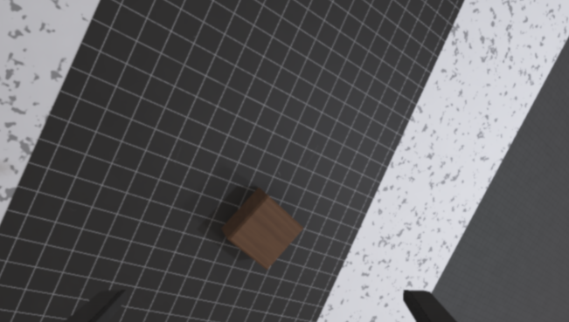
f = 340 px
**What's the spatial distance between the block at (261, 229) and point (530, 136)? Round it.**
approx. 1.89 m

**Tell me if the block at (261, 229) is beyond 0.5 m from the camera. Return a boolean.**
false

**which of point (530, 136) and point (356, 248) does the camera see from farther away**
point (530, 136)

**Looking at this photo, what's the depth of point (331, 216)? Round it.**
approx. 0.29 m

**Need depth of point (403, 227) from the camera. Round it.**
approx. 0.32 m

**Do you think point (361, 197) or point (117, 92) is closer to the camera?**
point (117, 92)

